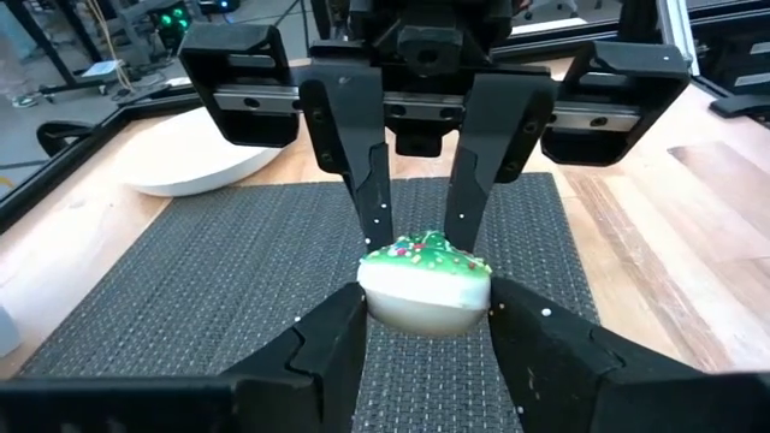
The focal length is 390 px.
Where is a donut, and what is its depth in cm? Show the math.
Pixel: (424, 280)
Opposite edges: (359, 283), (490, 283)
Size in the image = 490 - 359 = 131 px
Real size ≈ 3.4 cm
Distance from the camera = focal length · real size / size in the image = 390 · 3.4 / 131 = 10.1 cm
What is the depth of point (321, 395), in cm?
6.1
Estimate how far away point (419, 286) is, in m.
0.10
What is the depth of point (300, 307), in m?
0.26
